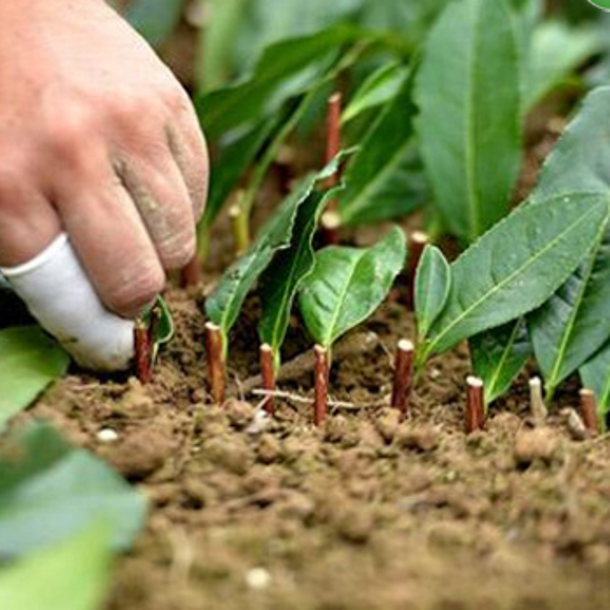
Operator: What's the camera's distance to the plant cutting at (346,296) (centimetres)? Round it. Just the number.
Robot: 82
